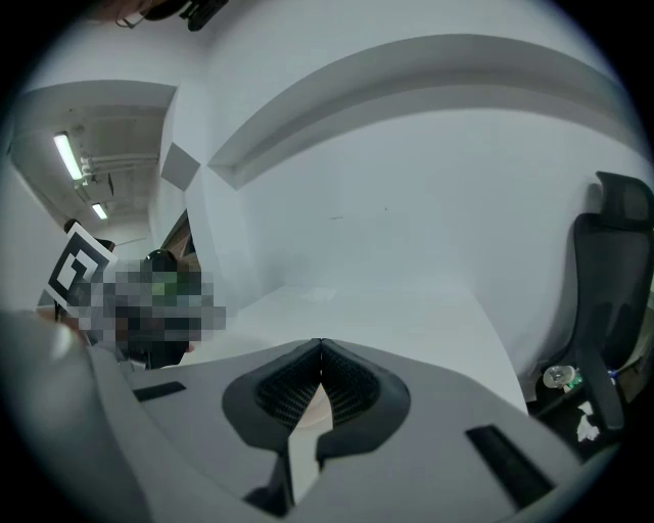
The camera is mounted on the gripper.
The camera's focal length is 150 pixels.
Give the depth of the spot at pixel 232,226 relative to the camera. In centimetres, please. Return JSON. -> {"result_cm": 74.7}
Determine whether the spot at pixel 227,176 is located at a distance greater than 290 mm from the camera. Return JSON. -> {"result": true}
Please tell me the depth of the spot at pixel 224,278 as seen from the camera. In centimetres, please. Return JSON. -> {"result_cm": 71.1}
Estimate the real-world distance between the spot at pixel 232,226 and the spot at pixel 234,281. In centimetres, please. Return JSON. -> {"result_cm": 29.7}
